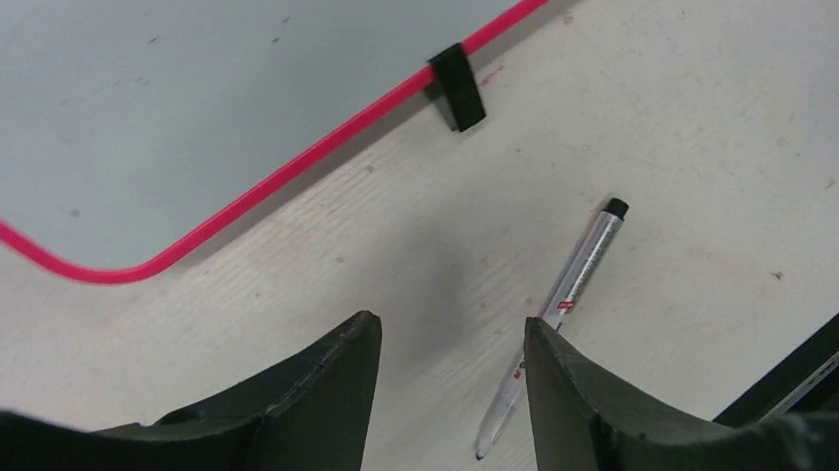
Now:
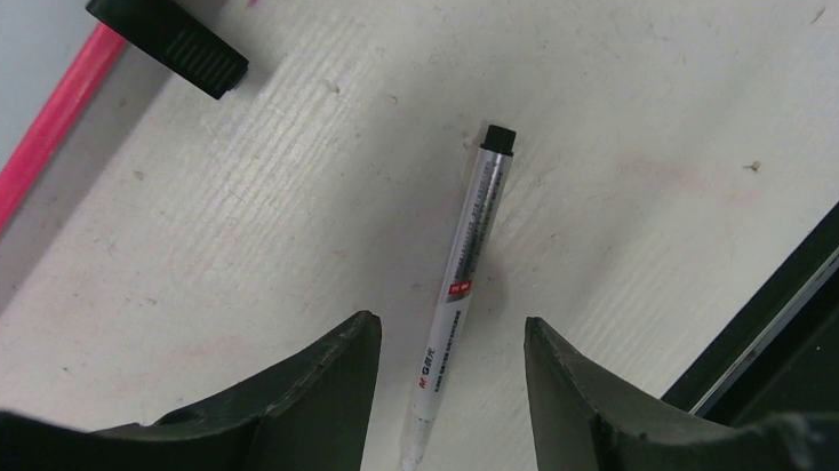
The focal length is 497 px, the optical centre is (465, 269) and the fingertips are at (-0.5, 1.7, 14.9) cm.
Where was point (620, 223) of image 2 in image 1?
[681, 291]
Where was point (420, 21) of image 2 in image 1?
[583, 122]
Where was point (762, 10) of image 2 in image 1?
[796, 172]
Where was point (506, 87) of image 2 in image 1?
[626, 177]
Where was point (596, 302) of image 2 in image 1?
[652, 348]
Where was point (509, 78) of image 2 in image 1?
[629, 172]
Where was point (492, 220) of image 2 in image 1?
[599, 262]
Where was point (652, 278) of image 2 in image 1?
[696, 340]
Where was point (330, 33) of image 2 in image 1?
[526, 114]
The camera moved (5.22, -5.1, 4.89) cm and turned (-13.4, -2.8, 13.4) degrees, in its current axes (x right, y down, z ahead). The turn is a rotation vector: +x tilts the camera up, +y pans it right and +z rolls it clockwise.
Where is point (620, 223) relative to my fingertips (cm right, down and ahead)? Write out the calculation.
Match in image 1: (681, 291)
Lens distortion: small
With the camera's turn undone = (681, 291) rotated by (13.4, 2.8, -13.4) degrees = (703, 117)
Shift in y = 117 - 223 = -106 px
Pixels from centre = 117 - 269 = -152 px
Depth = (focal length * move down - pixels from centre * move ahead) / shift = (497 * (-5.1) - (-152) * 4.89) / (-106) = (-2534.7 - (-743.28)) / (-106) = -1791.42 / (-106) = 16.9 cm
Right of the camera = (x - centre x) * depth / focal length = (620 - 465) * 16.9 / 497 = 5.3 cm
Down from the camera = (y - centre y) * depth / focal length = (223 - 269) * 16.9 / 497 = -1.6 cm
Offset = (right, down, depth) - fingertips = (5.3, -1.6, 16.9) - (-0.5, 1.7, 14.9) = (5.8, -3.3, 2.0) cm
Would the fingertips close on that exact spot? no
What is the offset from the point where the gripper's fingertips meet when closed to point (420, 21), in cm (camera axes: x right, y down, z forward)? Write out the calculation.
Match in image 1: (583, 122)
Lens distortion: small
With the camera's turn undone = (583, 122) rotated by (13.4, 2.8, -13.4) degrees = (567, -49)
Shift in x = 567 - 420 = 147 px
Pixels from centre = 567 - 465 = 102 px
Depth = (focal length * move right - pixels from centre * move ahead) / shift = (497 * 5.22 - 102 * 4.89) / 147 = (2594.34 - 498.78) / 147 = 2095.56 / 147 = 14.3 cm
Right of the camera = (x - centre x) * depth / focal length = (420 - 465) * 14.3 / 497 = -1.3 cm
Down from the camera = (y - centre y) * depth / focal length = (21 - 269) * 14.3 / 497 = -7.1 cm
Offset = (right, down, depth) - fingertips = (-1.3, -7.1, 14.3) - (-0.5, 1.7, 14.9) = (-0.8, -8.8, -0.6) cm
Would the fingertips close on that exact spot? no
